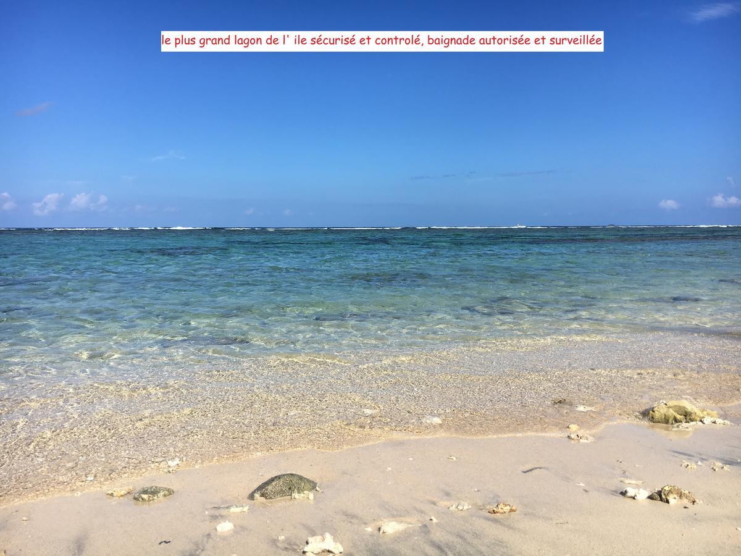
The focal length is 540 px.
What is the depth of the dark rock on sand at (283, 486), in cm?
288.9
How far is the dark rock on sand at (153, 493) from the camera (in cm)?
286.7
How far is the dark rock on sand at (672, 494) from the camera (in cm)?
274.2
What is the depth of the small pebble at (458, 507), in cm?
272.3
